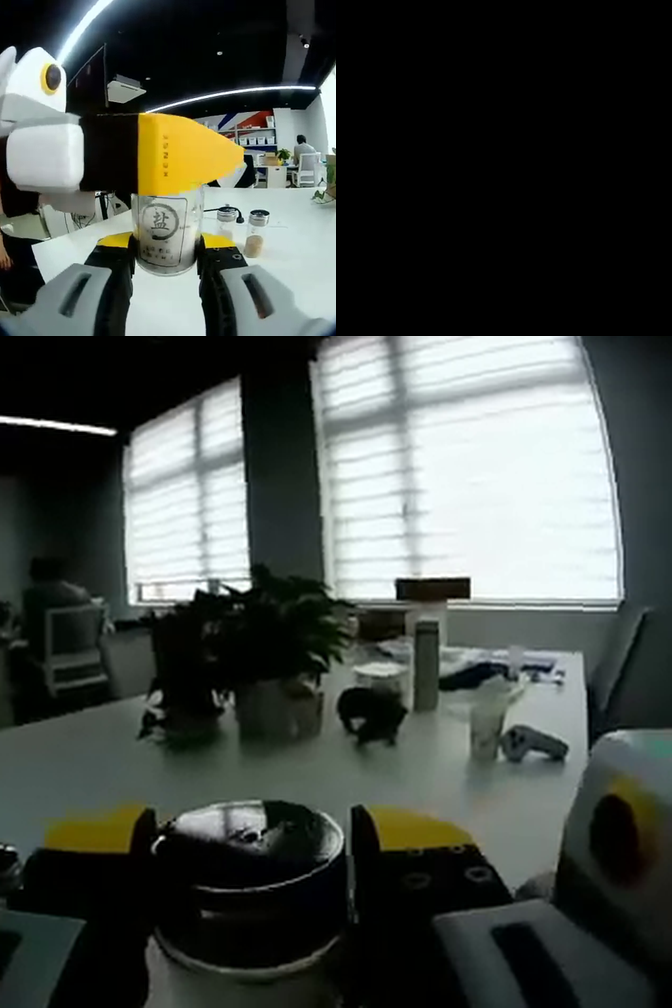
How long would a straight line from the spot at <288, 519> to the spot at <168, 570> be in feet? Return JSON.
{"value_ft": 5}
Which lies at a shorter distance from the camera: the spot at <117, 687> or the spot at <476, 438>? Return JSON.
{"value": "spot at <117, 687>"}
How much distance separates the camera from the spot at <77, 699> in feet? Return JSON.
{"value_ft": 8}
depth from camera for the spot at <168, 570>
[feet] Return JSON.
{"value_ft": 12}
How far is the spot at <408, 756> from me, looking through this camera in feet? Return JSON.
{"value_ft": 3}
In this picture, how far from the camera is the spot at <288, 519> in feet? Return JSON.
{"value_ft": 9}
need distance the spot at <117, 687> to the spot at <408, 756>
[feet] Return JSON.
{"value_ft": 4}
